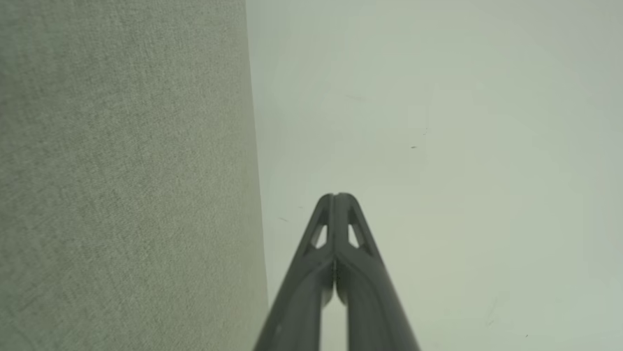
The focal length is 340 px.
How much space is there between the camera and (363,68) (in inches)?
20.80

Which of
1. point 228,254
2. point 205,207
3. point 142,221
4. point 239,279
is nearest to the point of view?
point 142,221

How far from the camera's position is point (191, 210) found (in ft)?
0.745

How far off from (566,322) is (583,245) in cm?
19.4

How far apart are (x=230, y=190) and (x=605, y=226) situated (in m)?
0.652

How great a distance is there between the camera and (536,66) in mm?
483

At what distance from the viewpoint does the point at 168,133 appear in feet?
0.624

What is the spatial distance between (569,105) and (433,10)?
0.258m

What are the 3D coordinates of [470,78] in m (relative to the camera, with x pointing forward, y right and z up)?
(0.510, 0.246, 0.151)

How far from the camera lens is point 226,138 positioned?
280 mm

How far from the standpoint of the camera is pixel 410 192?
2.027ft

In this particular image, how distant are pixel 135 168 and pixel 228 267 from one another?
0.580ft

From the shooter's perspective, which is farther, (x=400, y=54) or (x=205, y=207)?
(x=400, y=54)

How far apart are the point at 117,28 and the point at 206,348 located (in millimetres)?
254

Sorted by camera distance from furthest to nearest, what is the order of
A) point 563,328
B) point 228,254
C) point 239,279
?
point 563,328, point 239,279, point 228,254

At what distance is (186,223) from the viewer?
22.4cm

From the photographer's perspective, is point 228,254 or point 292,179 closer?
point 228,254

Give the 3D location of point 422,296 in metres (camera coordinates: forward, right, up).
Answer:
(0.672, 0.221, -0.242)

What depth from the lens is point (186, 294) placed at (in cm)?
23.9

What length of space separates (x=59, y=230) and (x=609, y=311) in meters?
0.902

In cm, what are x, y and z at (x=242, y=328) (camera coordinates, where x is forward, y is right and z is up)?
(40.0, -8.1, -17.9)

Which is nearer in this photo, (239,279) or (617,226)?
(239,279)

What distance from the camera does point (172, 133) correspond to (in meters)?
0.193
